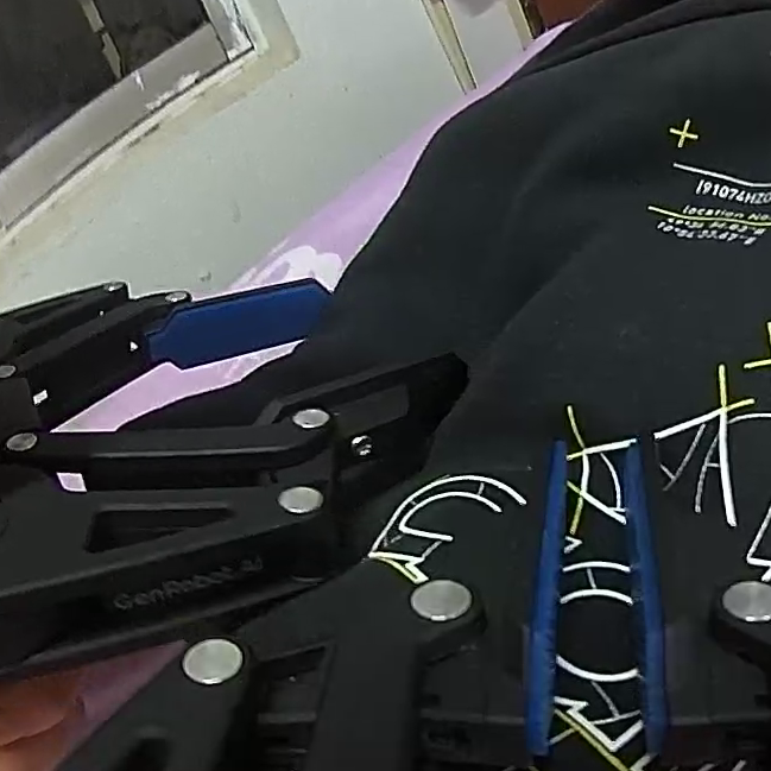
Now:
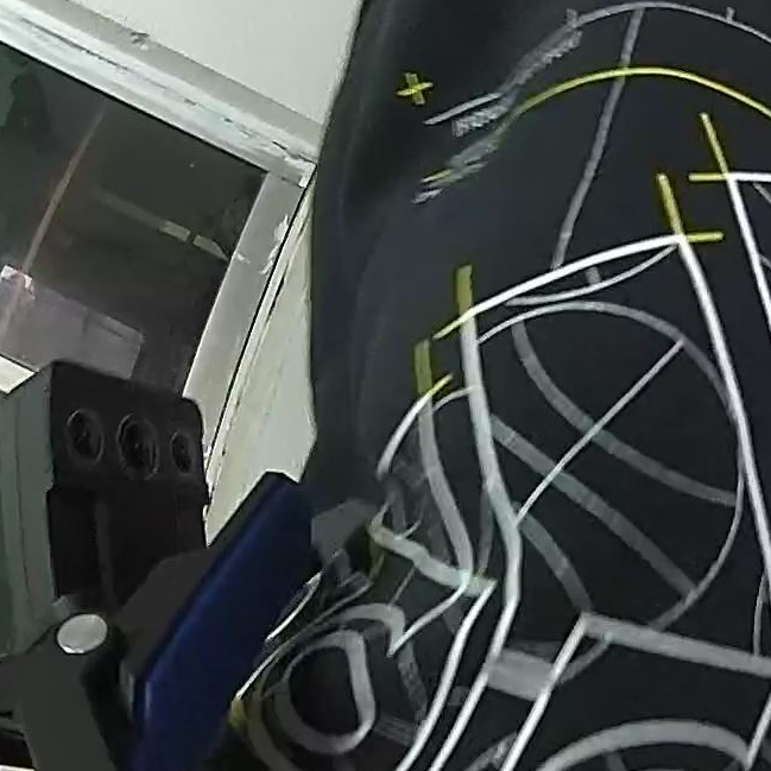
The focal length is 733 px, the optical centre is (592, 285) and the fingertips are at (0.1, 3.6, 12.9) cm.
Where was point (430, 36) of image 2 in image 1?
[723, 105]
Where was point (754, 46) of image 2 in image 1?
out of view
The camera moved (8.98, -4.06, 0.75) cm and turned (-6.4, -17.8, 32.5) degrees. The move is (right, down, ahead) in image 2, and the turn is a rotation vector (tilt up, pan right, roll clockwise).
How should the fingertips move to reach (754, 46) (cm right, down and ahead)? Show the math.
Match in image 1: out of view, so can't triangulate
Estimated depth ≈ 13.4 cm
Right of the camera ≈ 3.1 cm
Down from the camera ≈ -4.6 cm
From the fingertips = (right, down, depth) - fingertips = (3.1, -4.6, 13.4) - (0.1, 3.6, 12.9) = (3.0, -8.2, 0.5) cm
Between the fingers? no
